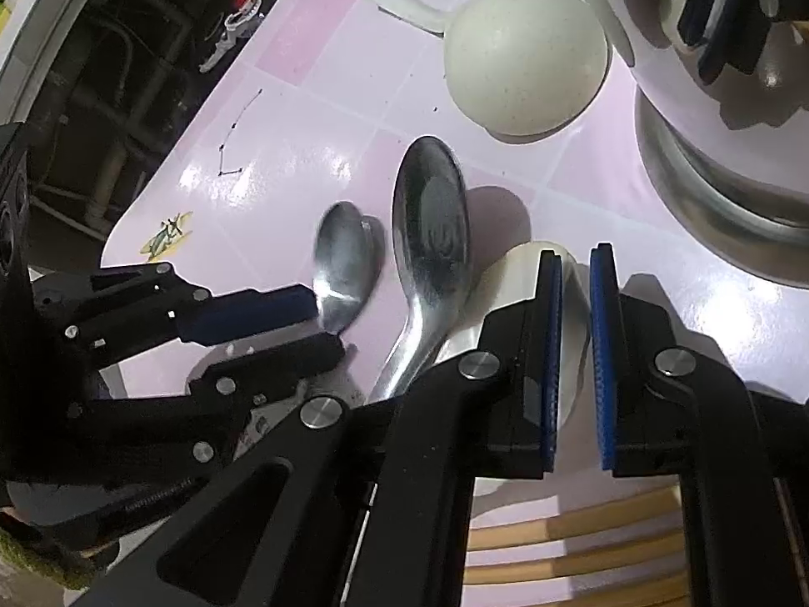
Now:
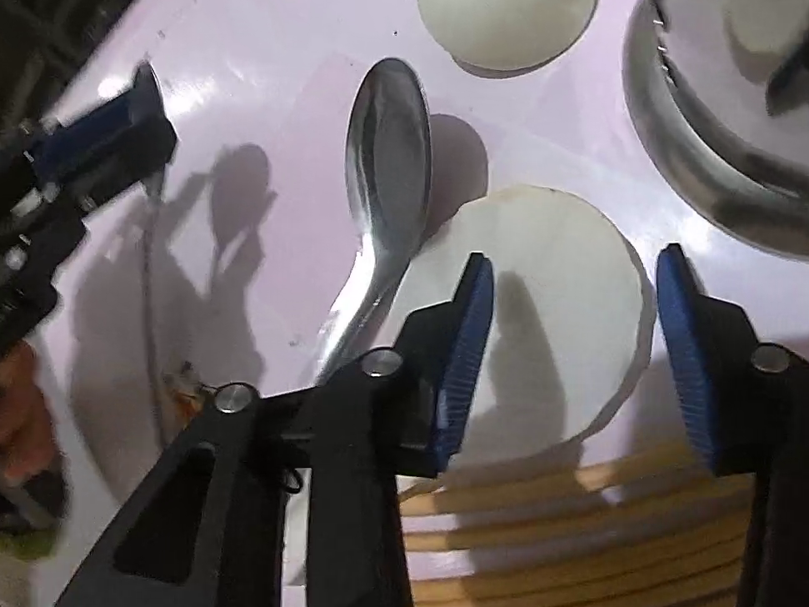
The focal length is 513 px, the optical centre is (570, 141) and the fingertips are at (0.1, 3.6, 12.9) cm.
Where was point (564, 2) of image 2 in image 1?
[579, 63]
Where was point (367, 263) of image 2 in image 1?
[416, 321]
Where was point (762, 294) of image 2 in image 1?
[782, 329]
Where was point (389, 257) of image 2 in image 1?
[436, 312]
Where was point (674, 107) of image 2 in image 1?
[679, 153]
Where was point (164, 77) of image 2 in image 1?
[238, 166]
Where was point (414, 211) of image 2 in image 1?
[457, 270]
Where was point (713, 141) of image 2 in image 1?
[713, 180]
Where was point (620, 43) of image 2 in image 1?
[632, 98]
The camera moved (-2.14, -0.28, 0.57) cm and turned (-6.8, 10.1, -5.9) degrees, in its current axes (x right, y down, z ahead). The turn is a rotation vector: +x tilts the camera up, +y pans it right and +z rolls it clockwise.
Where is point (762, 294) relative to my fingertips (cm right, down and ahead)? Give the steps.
Same point in image 1: (782, 329)
Lens distortion: large, but it has little effect on this depth
With the camera's turn undone = (782, 329) rotated by (6.8, -10.1, 5.9) degrees = (662, 269)
Shift in x = 662 - 762 = -100 px
Pixels from centre = 662 - 570 = 92 px
Depth = (focal length · move right - pixels from centre · move ahead) / shift = (513 · (-2.14) - 92 · 0.57) / (-100) = (-1097.82 - 52.44) / (-100) = -1150.26 / (-100) = 11.5 cm
Right of the camera ≈ 4.7 cm
Down from the camera ≈ 3.7 cm
From the fingertips = (right, down, depth) - fingertips = (4.7, 3.7, 11.5) - (0.1, 3.6, 12.9) = (4.6, 0.1, -1.4) cm
Between the fingers? maybe
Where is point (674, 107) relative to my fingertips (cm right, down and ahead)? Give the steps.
Same point in image 1: (679, 153)
Lens distortion: small
With the camera's turn undone = (679, 153) rotated by (6.8, -10.1, 5.9) degrees = (589, 99)
Shift in x = 589 - 674 = -85 px
Pixels from centre = 589 - 570 = 19 px
Depth = (focal length · move right - pixels from centre · move ahead) / shift = (513 · (-2.14) - 19 · 0.57) / (-85) = (-1097.82 - 10.83) / (-85) = -1108.65 / (-85) = 13.0 cm
Right of the camera = (x - centre x) · depth / focal length = (674 - 570) · 13.0 / 513 = 2.6 cm
Down from the camera = (y - centre y) · depth / focal length = (107 - 141) · 13.0 / 513 = -0.9 cm
From the fingertips = (right, down, depth) - fingertips = (2.6, -0.9, 13.0) - (0.1, 3.6, 12.9) = (2.5, -4.5, 0.1) cm
Between the fingers? no
